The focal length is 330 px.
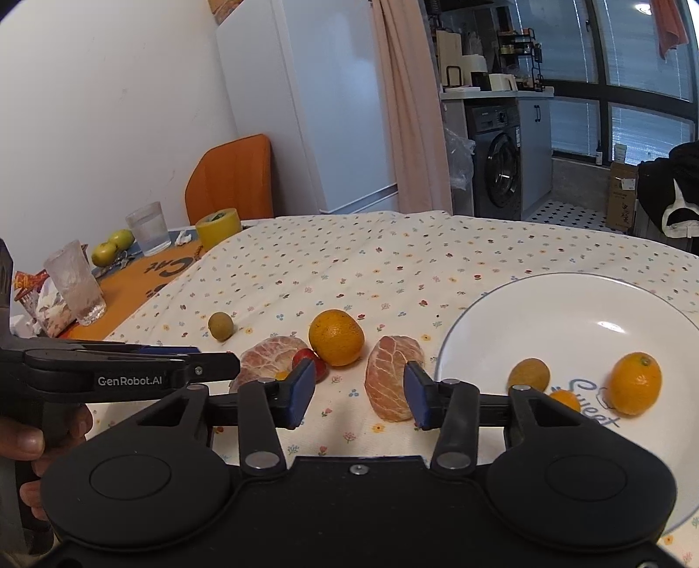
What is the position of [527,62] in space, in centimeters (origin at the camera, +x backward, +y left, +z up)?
(-184.3, -132.0, 178.0)

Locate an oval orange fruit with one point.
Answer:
(634, 383)

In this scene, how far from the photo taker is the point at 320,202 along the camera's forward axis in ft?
3.329

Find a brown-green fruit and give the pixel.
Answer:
(529, 375)

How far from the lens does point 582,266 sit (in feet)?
0.952

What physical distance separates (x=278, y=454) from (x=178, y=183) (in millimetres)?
1374

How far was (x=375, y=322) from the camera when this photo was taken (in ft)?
0.922

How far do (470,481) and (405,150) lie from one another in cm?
119.6

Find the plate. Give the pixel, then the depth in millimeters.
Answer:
(568, 306), 212 millimeters

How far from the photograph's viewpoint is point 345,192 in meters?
1.042

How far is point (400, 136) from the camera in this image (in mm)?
1081

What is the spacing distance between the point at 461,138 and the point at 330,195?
2.263 feet

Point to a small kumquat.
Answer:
(565,400)

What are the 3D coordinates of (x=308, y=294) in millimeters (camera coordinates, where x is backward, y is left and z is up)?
(-331, 52, -6)

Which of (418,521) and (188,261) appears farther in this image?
(188,261)

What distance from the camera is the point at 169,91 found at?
962 millimetres

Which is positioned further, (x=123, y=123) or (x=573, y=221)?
(x=573, y=221)

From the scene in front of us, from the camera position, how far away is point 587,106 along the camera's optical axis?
68.59 inches

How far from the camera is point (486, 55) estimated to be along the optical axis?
1.963 meters

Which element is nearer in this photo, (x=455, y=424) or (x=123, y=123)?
(x=455, y=424)

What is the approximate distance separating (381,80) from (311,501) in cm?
120.0
